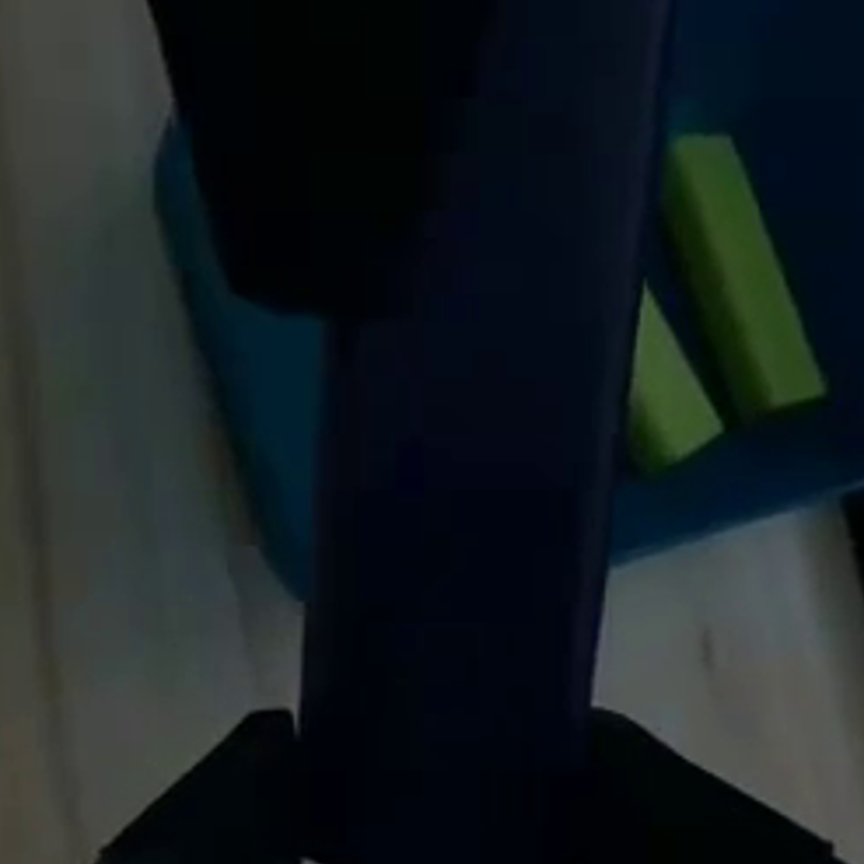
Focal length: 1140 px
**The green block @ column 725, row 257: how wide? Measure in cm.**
2 centimetres

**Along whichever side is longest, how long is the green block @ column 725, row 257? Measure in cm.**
8 centimetres

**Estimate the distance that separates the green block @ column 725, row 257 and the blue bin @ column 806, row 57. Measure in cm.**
5 centimetres

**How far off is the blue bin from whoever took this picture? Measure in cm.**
28 centimetres

